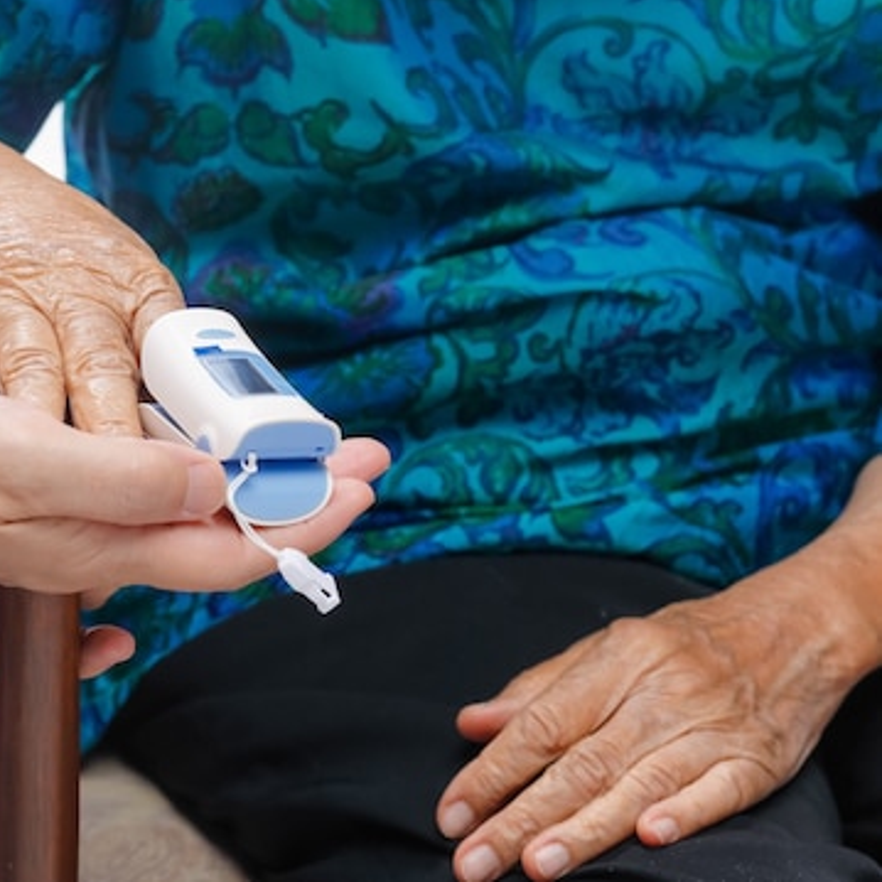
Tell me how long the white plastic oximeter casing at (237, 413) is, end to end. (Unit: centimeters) roughly 5.9 centimeters
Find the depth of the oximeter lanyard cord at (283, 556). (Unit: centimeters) roughly 70.5 centimeters
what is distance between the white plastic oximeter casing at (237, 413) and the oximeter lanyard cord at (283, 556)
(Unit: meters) roughly 0.035 meters
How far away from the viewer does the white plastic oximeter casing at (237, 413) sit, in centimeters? roughly 71.1 centimeters
